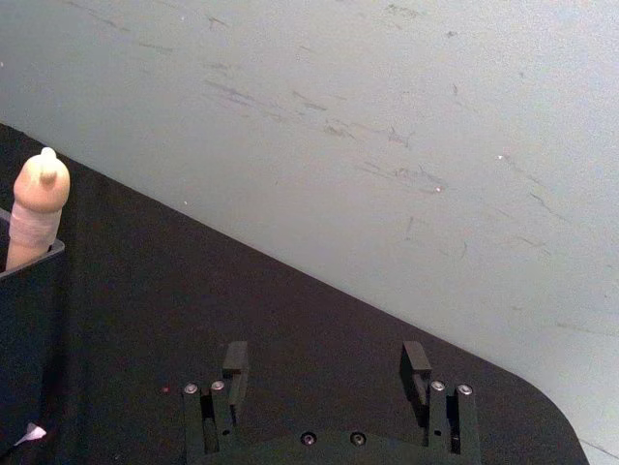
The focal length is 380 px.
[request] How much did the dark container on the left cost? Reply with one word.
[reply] Unknown
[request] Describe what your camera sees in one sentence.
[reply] My gripper's two dark jaws are over a black surface beside a scuffed grey one, with a dark container at the left holding a tan, rounded object.
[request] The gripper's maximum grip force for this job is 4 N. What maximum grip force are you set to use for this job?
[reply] My maximum grip force is set to 4 N.
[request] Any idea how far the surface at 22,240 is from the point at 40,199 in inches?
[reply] I get 0.9 in.
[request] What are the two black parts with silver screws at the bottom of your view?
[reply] They are the jaws of my gripper.
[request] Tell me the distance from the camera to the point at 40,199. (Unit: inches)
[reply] I'd estimate 5.5 in.
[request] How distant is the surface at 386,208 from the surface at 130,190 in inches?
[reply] Looks like 12.4 in.
